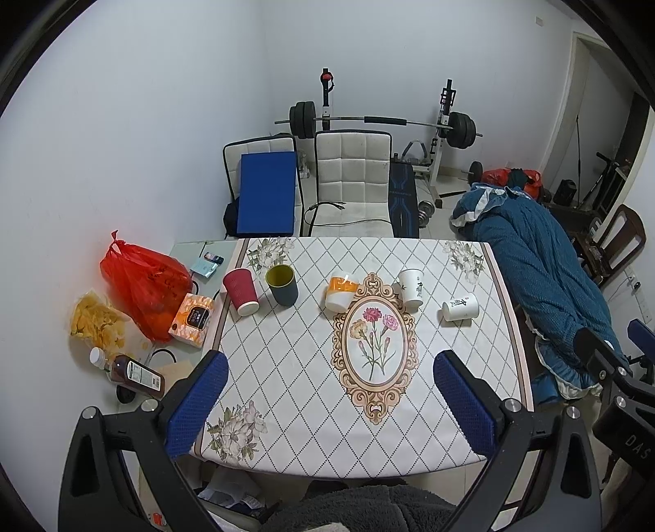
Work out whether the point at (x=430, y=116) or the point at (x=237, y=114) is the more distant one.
The point at (x=430, y=116)

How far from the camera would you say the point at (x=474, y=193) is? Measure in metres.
1.63 meters

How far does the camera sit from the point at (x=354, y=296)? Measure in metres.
0.70 meters

